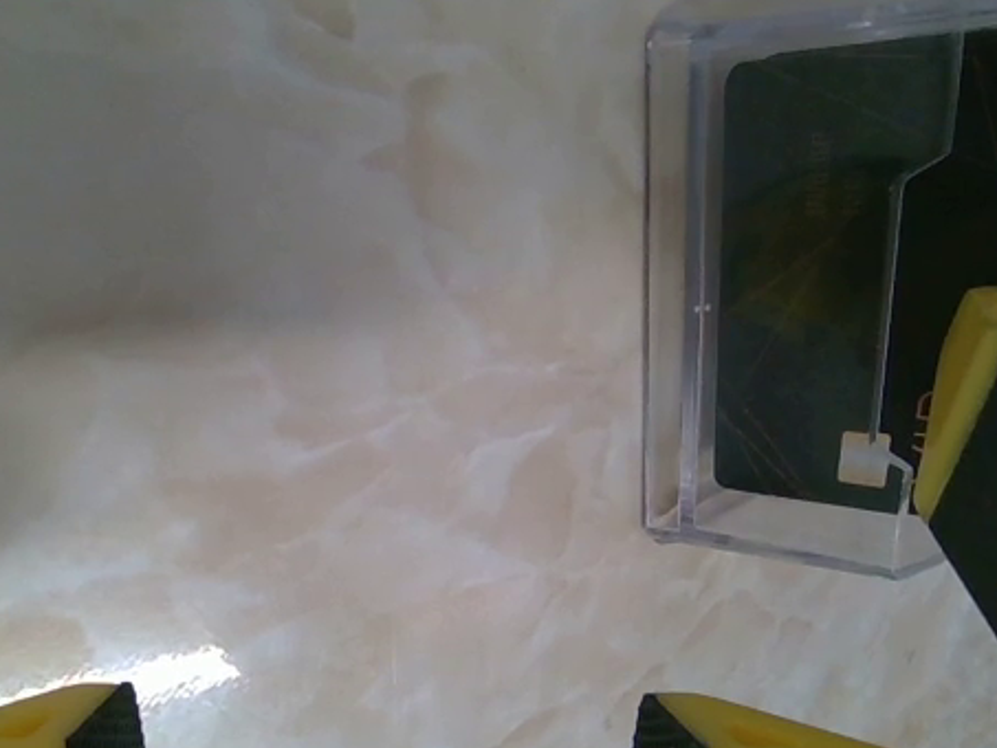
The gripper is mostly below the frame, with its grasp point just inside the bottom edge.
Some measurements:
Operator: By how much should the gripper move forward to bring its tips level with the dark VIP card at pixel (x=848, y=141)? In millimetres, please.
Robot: 89 millimetres
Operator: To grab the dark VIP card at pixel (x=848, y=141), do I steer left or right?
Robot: right
